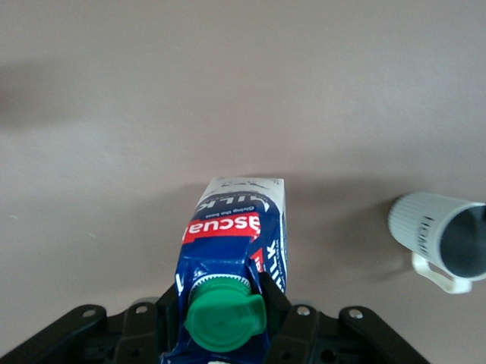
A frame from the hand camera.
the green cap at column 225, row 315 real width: 31 millimeters
